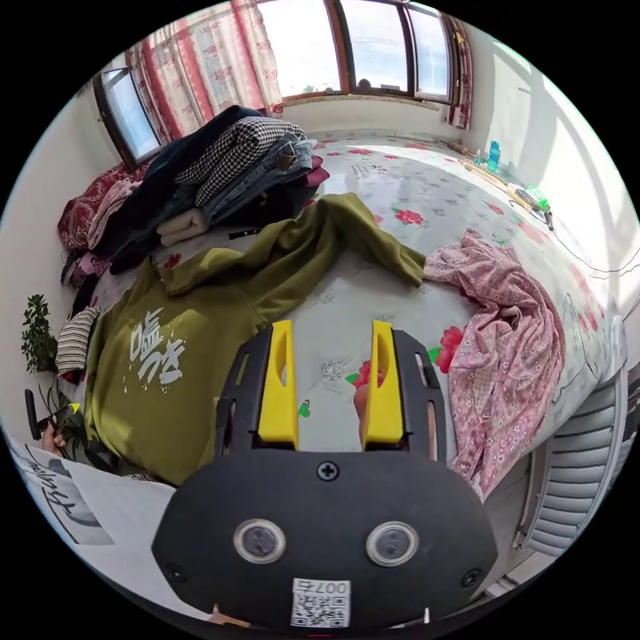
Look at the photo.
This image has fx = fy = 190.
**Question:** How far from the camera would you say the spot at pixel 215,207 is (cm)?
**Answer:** Its depth is about 35 centimetres.

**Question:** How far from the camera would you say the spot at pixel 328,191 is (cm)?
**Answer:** Its depth is about 49 centimetres.

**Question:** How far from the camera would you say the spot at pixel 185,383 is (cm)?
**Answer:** Its depth is about 26 centimetres.

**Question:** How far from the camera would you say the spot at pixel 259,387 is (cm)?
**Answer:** Its depth is about 7 centimetres.

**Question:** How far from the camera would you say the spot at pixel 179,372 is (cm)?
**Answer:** Its depth is about 27 centimetres.

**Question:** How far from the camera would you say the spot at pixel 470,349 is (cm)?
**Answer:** Its depth is about 22 centimetres.

